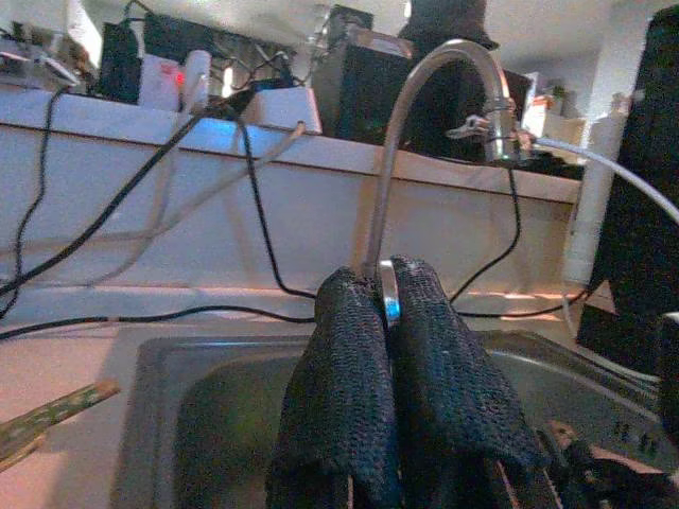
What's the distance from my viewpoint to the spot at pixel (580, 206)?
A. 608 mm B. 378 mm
A. 608 mm
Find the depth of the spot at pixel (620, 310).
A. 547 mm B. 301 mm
A. 547 mm
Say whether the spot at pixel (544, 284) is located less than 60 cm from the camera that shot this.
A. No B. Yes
A. No
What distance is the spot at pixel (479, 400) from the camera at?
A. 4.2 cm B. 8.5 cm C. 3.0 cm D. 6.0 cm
D. 6.0 cm
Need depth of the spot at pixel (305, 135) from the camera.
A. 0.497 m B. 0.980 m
A. 0.497 m
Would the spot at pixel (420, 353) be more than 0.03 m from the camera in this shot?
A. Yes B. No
A. Yes
